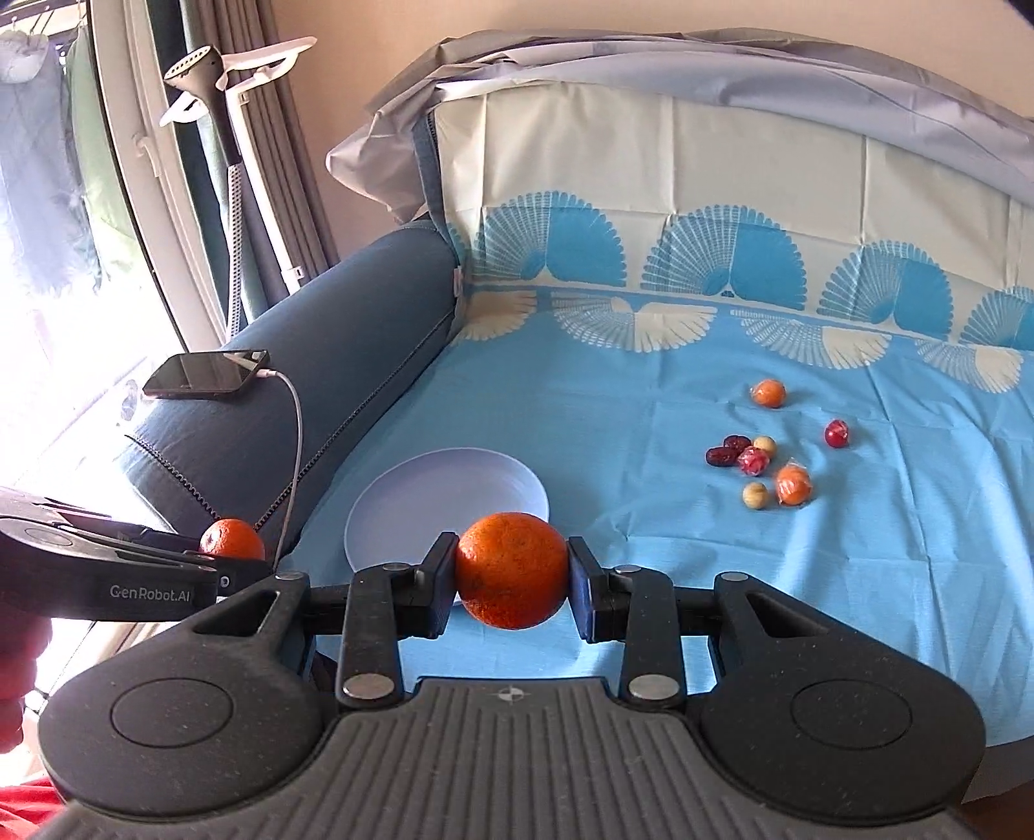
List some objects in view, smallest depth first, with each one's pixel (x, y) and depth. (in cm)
orange wrapped candy: [793, 486], 41.2 cm
red wrapped candy: [753, 461], 45.7 cm
black smartphone: [218, 374], 45.8 cm
red wrapped candy: [836, 434], 46.3 cm
dried red date: [724, 456], 48.1 cm
white round plate: [400, 514], 48.6 cm
garment steamer: [201, 77], 56.7 cm
blue sofa armrest: [357, 335], 60.3 cm

